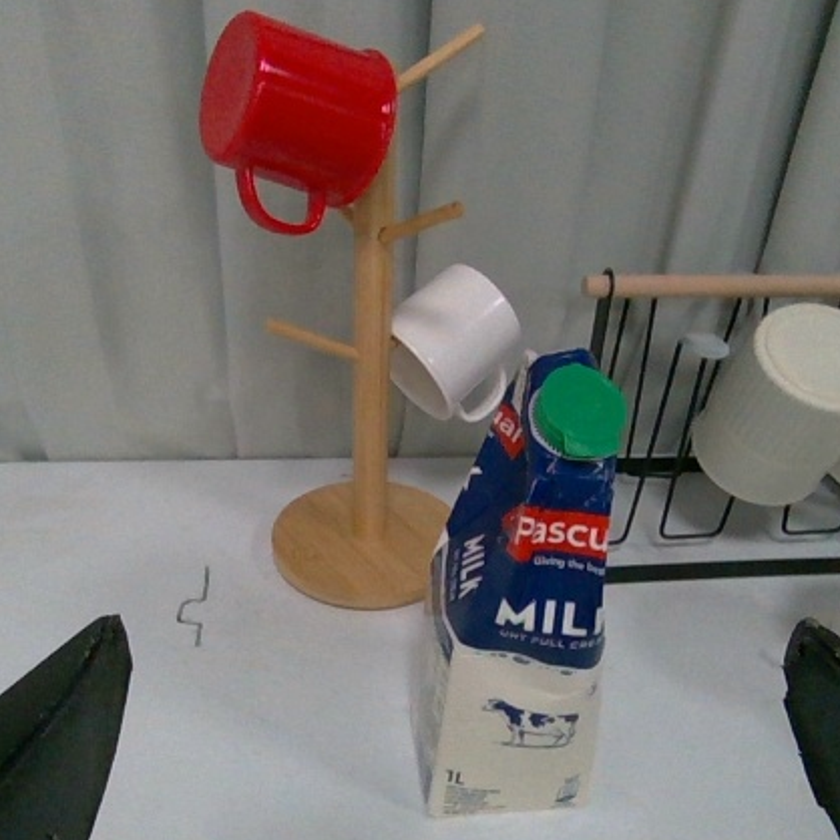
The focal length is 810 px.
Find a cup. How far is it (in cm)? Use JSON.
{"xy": [296, 103], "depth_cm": 33.9}
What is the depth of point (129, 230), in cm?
49.5
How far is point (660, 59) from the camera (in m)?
0.463
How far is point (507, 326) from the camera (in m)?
0.468
